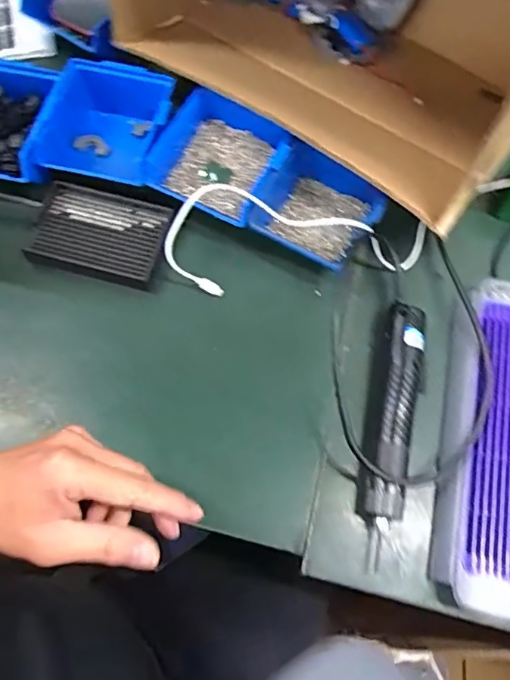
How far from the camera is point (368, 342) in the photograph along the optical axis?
0.522m

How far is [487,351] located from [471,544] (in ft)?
0.584

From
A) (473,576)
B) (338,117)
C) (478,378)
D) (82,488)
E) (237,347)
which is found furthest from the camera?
(338,117)

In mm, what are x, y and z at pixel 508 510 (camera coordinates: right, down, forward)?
(217, 146, 442)

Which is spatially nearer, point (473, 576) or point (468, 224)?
point (473, 576)

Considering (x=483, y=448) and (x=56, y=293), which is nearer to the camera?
(x=483, y=448)

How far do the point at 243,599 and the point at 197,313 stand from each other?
1.193 ft

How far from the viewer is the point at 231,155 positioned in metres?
0.580

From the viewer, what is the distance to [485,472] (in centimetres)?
44.7

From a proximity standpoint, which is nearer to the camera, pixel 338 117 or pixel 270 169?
pixel 270 169

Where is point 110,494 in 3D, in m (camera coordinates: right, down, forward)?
(-0.090, 0.096, 0.321)

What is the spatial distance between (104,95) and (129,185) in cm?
12.1

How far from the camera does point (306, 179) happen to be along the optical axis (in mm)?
583

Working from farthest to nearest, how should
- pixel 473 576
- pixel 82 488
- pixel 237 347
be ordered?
pixel 237 347, pixel 473 576, pixel 82 488

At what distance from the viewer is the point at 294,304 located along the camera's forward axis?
543 mm

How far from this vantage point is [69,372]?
1.732 ft

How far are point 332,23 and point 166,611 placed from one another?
751 millimetres

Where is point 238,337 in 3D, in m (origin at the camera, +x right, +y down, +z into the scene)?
(-0.017, -0.003, 0.534)

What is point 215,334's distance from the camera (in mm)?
535

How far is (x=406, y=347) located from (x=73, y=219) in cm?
37.7

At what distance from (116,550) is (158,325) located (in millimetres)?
254

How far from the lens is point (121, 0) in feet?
3.656

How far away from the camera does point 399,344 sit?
0.487m
